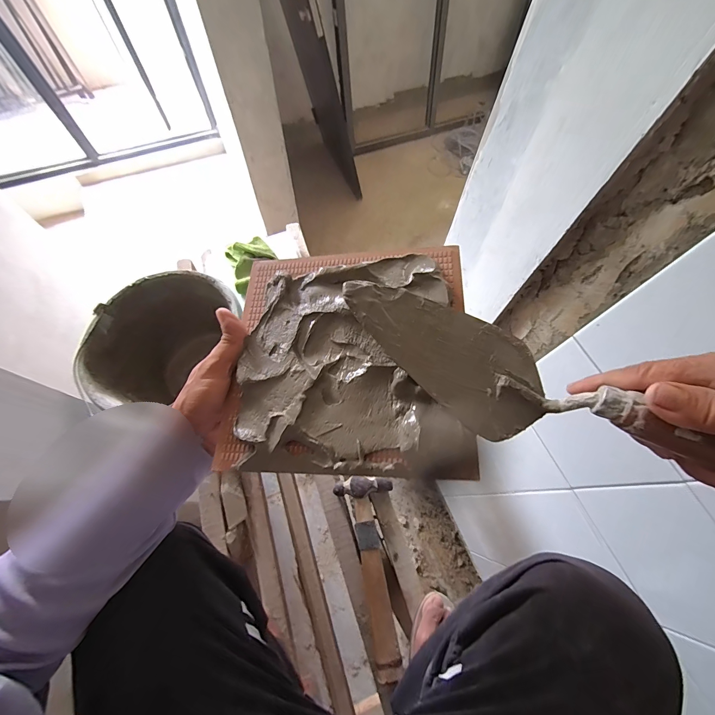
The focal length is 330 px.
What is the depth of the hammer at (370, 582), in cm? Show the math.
Edge pixels: (366, 476), (379, 684)
Actual size across the view: about 34.9 cm
Size in pixels = sqrt((379 - 366)^2 + (684 - 476)^2) = 208 px
Depth = focal length * actual size / size in pixels = 330 * 34.9 / 208 = 55.4 cm
